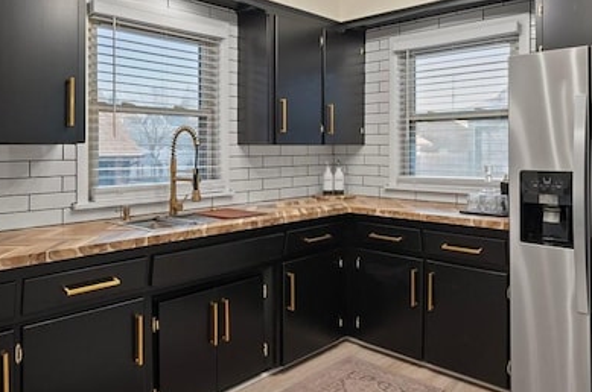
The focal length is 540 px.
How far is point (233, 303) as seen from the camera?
2.90m

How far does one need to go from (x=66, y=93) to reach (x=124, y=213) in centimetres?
78

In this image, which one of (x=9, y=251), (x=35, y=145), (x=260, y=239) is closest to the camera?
(x=9, y=251)

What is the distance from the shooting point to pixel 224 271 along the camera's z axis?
2820 mm

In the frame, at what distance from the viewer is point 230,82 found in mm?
3574

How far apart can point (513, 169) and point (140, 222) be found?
1946mm

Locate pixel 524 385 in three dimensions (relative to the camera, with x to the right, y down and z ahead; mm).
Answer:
(1079, 888, 2631)

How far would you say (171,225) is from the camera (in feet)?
9.41

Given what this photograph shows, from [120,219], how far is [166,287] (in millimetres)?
623

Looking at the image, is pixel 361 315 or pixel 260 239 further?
pixel 361 315

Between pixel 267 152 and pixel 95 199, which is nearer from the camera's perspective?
pixel 95 199

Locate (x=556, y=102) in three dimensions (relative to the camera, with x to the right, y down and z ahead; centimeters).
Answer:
(117, -42, 238)

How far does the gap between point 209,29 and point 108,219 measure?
137 centimetres

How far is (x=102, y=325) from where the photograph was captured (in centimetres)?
233

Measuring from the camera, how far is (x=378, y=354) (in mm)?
3516

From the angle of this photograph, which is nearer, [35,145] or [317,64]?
[35,145]

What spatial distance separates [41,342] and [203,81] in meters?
1.92

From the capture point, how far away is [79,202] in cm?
281

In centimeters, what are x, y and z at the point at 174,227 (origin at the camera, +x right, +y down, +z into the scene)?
(-62, 15, 276)

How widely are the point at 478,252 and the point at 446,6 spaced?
1.63 metres

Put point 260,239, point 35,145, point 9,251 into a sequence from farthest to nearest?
point 260,239 > point 35,145 > point 9,251

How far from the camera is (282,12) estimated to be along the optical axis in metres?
3.53

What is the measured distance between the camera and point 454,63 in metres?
3.77
